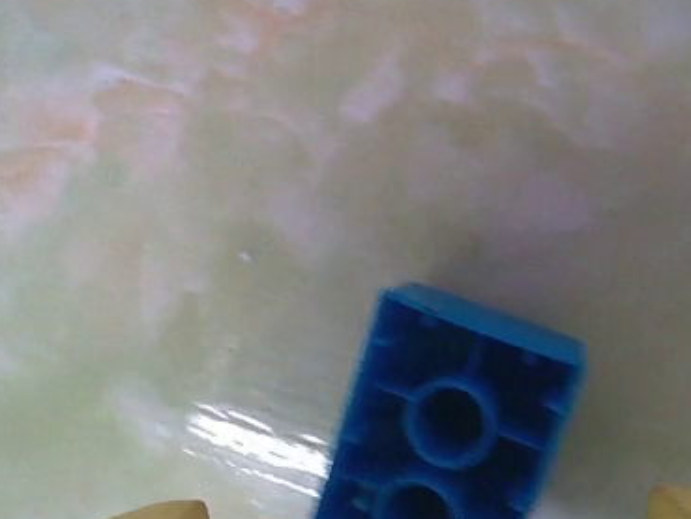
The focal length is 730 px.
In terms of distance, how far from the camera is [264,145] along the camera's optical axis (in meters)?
0.140

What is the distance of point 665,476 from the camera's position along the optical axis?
0.394 feet

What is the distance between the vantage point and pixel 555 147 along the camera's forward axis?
123mm

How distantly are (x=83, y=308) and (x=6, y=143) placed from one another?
3.9 centimetres

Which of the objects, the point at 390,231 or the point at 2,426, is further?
the point at 2,426

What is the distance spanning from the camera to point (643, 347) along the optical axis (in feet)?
0.394

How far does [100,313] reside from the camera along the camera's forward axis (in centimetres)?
15.4

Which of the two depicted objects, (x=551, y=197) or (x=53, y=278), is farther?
(x=53, y=278)

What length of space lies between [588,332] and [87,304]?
0.327ft

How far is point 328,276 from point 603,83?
0.060m

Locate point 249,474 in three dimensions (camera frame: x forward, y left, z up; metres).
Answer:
(0.145, 0.018, -0.042)

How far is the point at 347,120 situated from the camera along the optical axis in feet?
0.441

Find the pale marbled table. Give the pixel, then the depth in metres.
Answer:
(371, 19), 0.132 metres

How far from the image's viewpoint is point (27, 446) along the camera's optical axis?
161 millimetres

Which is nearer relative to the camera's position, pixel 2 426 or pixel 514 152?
pixel 514 152

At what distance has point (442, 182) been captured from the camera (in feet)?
0.425

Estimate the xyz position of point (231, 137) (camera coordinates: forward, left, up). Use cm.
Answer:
(14.2, 2.2, 2.3)

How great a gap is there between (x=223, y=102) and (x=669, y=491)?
103 mm
